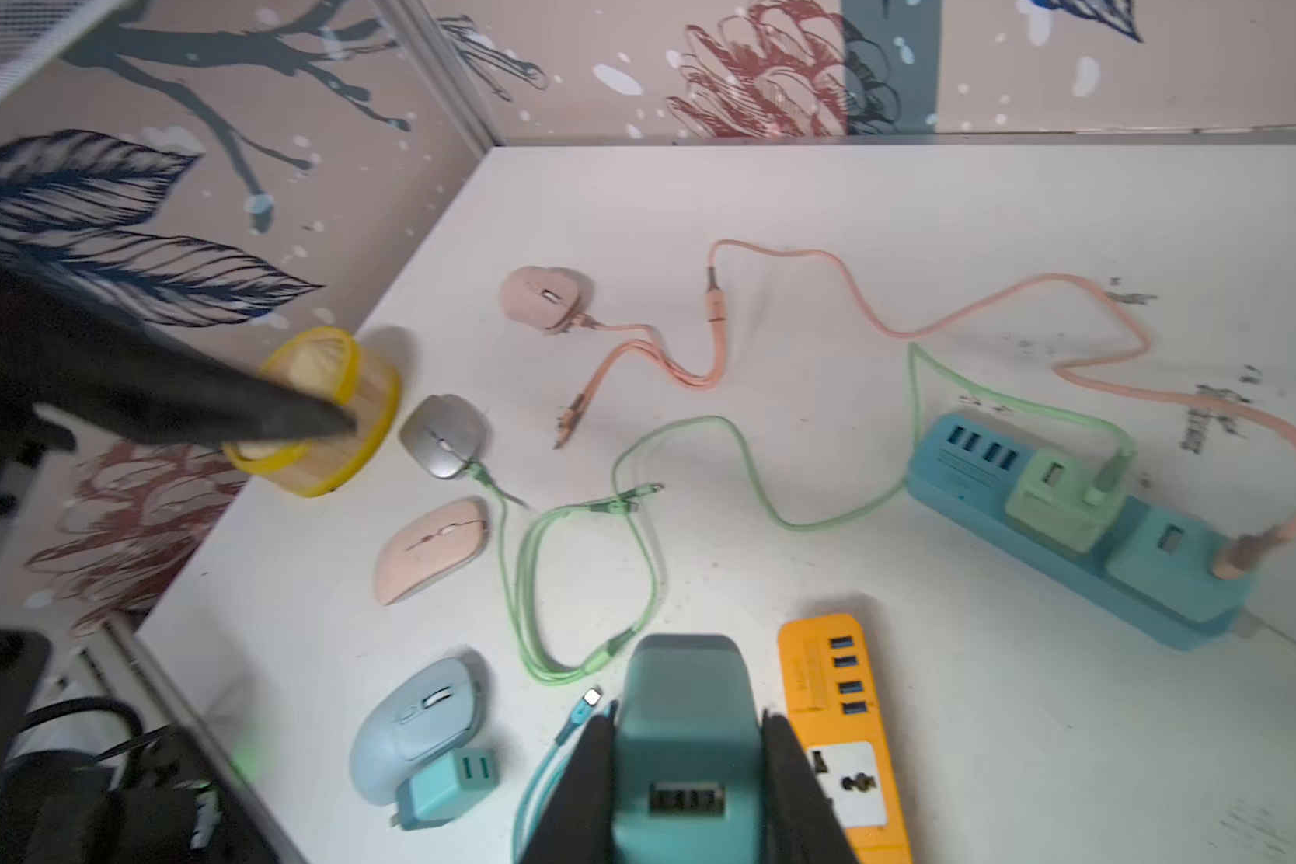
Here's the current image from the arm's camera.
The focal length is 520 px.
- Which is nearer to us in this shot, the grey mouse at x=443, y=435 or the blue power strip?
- the blue power strip
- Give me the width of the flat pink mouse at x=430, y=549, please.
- ~54 millimeters
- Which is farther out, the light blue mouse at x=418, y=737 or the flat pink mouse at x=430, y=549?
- the flat pink mouse
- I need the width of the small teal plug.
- ~39 millimeters
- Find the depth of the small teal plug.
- ~325 millimeters
